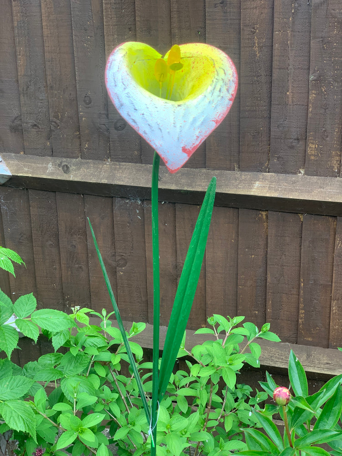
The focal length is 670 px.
To fit around the green leaf at pixel (185, 290), the fingers should spread 0.03 meters.
In real life, the green leaf at pixel (185, 290) is about 0.43 meters long.
The green leaf at pixel (185, 290) sits 1.26 meters from the camera.
distance from the green leaf at pixel (185, 290) to the plant stem at pixel (287, 426) is roughly 0.33 meters
Seen from the camera, the plant stem at pixel (287, 426) lies at a depth of 1.30 meters.
